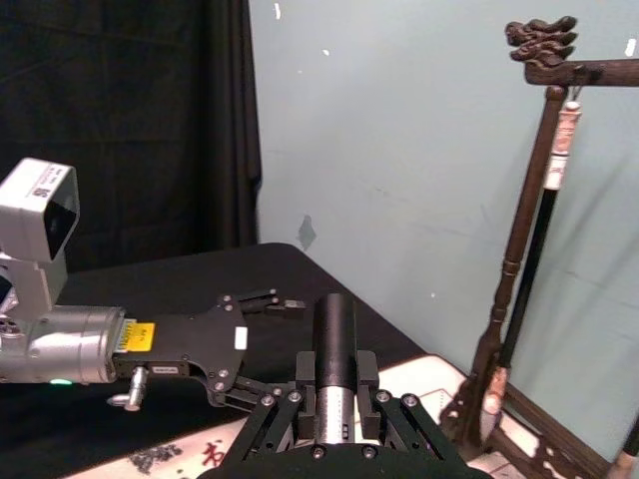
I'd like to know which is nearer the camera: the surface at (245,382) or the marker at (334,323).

The marker at (334,323)

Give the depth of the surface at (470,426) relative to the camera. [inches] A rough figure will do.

13 in

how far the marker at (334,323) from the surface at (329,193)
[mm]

526 mm

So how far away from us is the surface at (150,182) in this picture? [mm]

888 mm

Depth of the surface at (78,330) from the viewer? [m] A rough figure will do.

0.28 m

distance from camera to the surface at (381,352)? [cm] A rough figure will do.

51 cm

